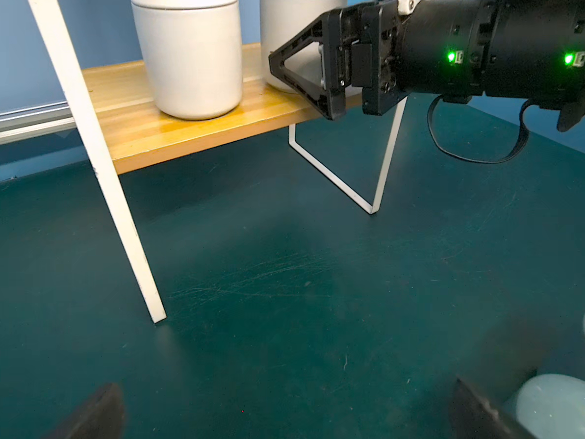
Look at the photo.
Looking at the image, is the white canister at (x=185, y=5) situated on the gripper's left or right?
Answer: Left
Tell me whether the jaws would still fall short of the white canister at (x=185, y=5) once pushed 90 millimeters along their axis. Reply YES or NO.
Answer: YES
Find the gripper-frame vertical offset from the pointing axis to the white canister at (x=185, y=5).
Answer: Up: 96 millimeters
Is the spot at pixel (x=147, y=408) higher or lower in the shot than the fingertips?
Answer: Lower
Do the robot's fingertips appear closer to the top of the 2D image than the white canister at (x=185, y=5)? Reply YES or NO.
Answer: NO
